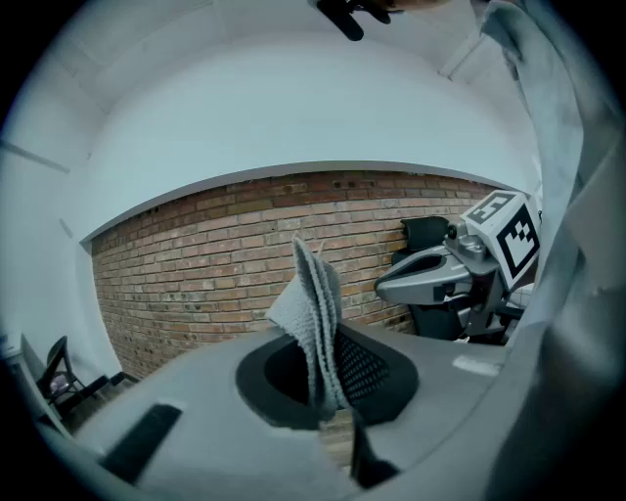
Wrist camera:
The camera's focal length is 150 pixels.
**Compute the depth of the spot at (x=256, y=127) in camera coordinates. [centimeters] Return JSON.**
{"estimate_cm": 53.6}

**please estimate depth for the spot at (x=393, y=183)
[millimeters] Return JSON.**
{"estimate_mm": 742}

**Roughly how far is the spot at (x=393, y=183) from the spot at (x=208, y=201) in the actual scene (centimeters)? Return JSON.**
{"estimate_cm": 101.4}

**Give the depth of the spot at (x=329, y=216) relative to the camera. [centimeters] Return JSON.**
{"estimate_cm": 70.6}

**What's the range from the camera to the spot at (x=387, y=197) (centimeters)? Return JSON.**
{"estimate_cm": 73.6}

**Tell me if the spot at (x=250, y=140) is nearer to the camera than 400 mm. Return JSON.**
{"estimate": false}

